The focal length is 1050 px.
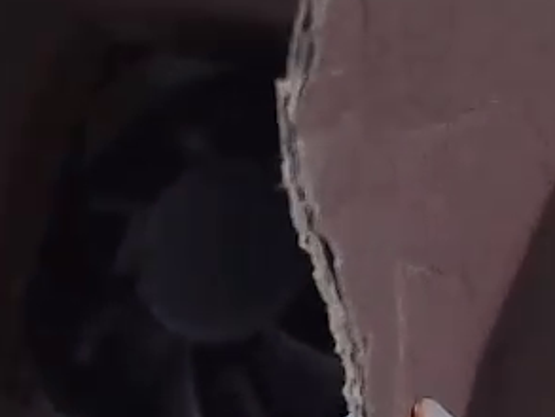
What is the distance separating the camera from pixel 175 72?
262mm

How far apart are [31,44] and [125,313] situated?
75 millimetres

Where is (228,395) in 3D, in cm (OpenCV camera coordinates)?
(-1.1, 4.2, 23.4)

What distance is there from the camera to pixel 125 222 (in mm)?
254

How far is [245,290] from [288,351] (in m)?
0.017

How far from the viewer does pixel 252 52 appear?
25.6cm

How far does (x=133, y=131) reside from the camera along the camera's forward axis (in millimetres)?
261

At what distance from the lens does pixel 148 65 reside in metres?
0.267

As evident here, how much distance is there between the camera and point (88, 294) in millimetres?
255

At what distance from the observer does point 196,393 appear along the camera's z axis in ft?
0.778

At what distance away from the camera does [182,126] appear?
0.838 feet

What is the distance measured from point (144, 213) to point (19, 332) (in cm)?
4.9

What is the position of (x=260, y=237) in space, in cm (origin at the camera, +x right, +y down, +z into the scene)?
(-0.4, 0.7, 23.8)

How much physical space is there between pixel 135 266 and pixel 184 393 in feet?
0.110

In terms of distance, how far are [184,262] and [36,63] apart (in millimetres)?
69

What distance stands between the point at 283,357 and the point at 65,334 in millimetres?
61

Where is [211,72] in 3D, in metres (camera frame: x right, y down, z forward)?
(-0.017, -0.034, 0.258)

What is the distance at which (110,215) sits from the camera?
0.843 feet
